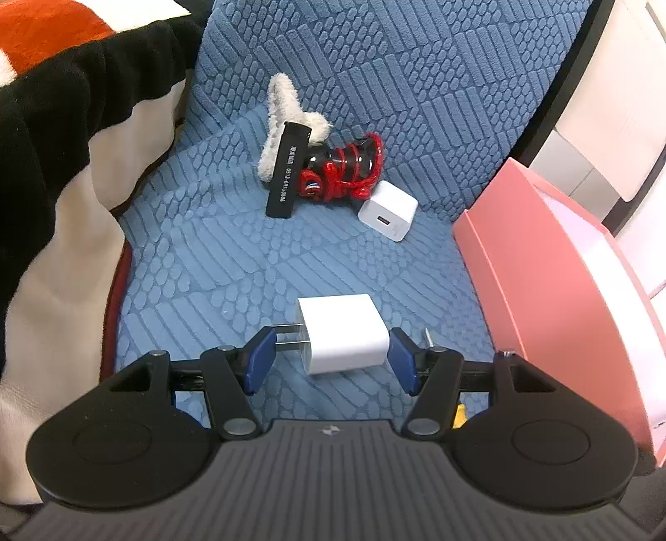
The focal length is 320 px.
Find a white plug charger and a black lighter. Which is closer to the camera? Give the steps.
White plug charger: pixel (341, 333), depth ≈ 15.0 cm
Black lighter: pixel (288, 171), depth ≈ 25.8 cm
Depths: 15.0 < 25.8
Answer: white plug charger
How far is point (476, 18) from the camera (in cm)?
21.3
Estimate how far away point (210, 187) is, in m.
0.26
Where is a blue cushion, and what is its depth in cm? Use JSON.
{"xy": [250, 258], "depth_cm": 23.4}
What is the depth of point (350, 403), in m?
0.19
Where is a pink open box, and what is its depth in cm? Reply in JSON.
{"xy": [554, 291], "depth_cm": 21.6}
